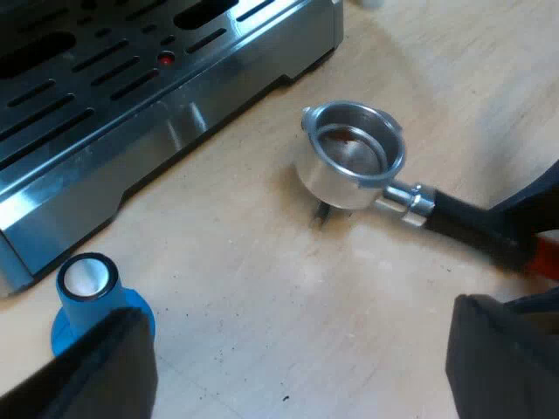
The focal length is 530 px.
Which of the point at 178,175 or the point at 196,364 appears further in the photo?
the point at 178,175

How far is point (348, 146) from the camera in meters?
0.323

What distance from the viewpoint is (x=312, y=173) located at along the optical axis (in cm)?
30.4

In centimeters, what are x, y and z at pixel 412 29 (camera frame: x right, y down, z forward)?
(11.5, -17.7, 48.8)

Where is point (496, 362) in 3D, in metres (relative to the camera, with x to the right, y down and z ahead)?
(0.038, 0.025, 0.097)

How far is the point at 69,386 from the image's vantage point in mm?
84

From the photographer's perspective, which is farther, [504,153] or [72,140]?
[504,153]

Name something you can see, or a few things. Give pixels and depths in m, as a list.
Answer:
- metal holder (352, 157): 0.321 m
- blue tamper (92, 292): 0.221 m
- desk (262, 288): 0.313 m
- espresso machine (131, 96): 0.305 m

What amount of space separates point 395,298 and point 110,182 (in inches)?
7.07

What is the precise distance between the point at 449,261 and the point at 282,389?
14.1 cm

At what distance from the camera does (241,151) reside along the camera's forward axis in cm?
37.1

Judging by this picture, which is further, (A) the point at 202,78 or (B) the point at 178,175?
(B) the point at 178,175

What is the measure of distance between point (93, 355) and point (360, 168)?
9.63 inches

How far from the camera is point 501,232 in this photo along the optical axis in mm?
328

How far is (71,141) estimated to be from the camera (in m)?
0.279

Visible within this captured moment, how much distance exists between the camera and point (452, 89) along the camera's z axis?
448 mm

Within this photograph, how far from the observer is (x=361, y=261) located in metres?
0.335

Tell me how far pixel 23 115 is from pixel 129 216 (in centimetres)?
8.1
